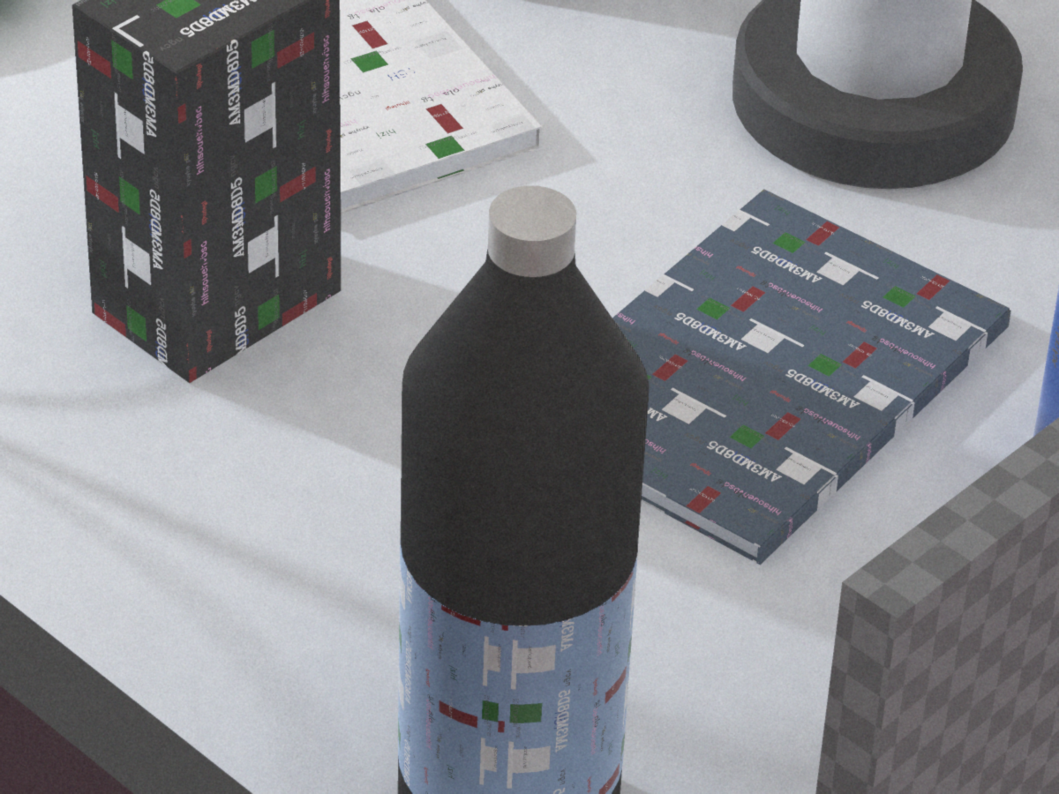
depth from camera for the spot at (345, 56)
~1.79 meters.
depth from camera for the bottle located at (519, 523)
~1.27 meters.
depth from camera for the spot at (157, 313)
~1.62 meters.
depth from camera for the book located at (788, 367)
~1.63 meters.
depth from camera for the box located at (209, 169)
~1.56 meters.
